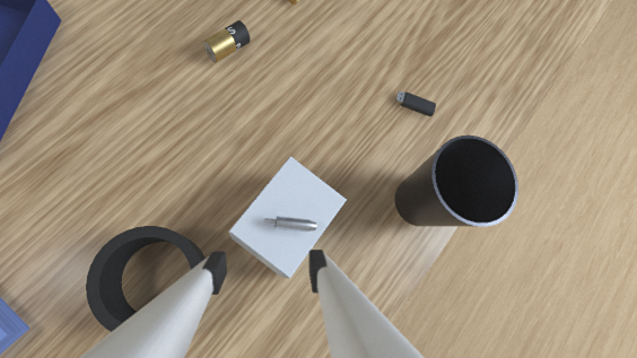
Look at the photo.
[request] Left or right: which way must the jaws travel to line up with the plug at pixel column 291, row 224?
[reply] right
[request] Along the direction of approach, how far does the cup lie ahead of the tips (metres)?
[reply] 0.196 m
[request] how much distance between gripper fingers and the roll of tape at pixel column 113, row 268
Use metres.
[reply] 0.203 m
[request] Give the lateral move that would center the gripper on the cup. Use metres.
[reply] 0.205 m to the right
